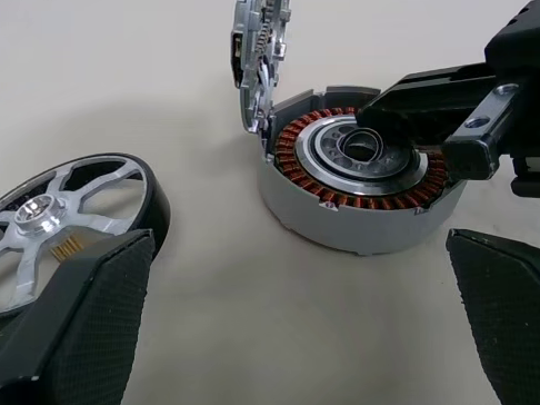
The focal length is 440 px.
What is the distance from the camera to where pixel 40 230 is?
16.7cm

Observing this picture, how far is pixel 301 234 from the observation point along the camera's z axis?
0.604ft

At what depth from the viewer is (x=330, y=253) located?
181mm

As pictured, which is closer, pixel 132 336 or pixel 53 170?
pixel 132 336

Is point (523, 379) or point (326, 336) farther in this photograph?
point (326, 336)

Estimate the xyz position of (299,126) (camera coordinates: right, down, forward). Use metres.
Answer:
(0.014, -0.036, 0.211)

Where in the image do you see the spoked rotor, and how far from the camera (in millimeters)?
(45, 231), 168 millimeters

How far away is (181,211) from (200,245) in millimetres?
21

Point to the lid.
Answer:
(263, 18)

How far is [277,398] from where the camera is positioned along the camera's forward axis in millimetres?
129

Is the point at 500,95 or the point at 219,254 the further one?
the point at 219,254

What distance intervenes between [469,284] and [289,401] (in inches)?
2.55

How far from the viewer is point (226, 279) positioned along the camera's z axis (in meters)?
0.166

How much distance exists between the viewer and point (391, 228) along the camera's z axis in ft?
0.556

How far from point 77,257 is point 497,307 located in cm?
7.8

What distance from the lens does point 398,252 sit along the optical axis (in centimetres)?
18.2

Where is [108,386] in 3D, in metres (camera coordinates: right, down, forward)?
(-0.028, 0.031, 0.073)

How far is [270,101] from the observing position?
0.194 meters

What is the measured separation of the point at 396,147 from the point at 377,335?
0.084 metres

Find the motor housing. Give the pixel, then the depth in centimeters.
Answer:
[360,179], 18.1 centimeters
